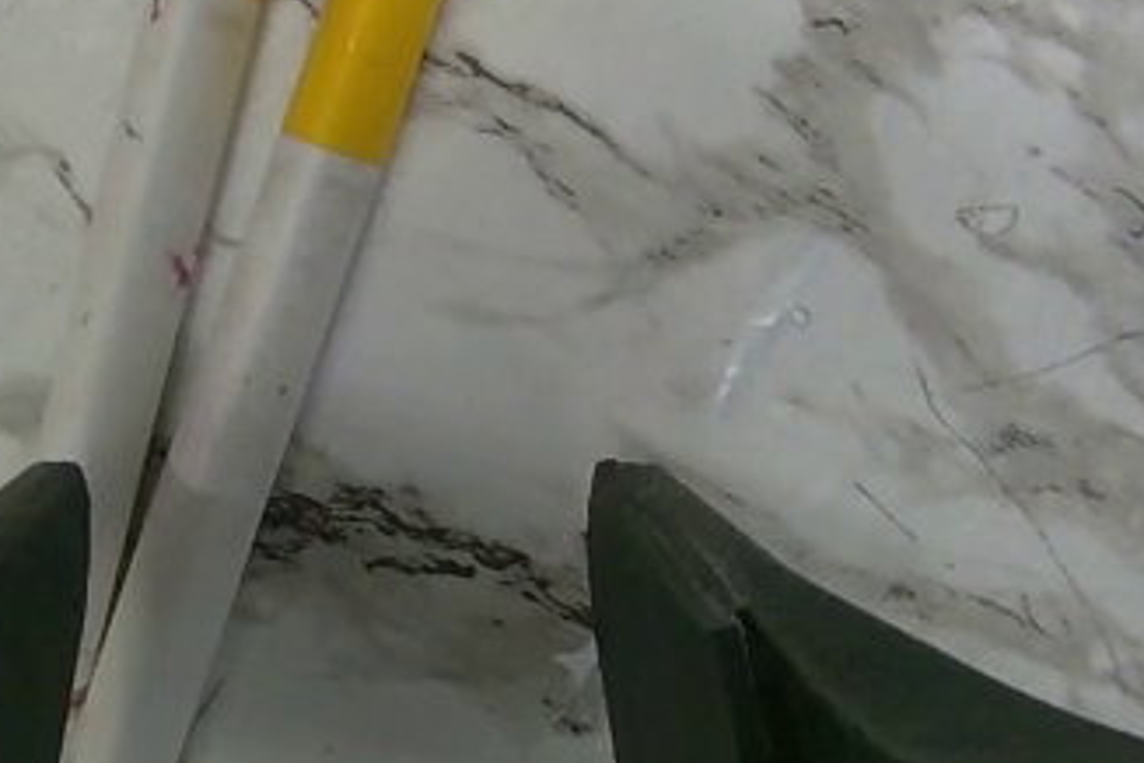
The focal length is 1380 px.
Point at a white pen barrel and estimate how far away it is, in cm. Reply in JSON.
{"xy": [197, 47], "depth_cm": 15.7}
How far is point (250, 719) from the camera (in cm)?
17.2
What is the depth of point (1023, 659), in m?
0.16
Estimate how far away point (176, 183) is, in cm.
16.2
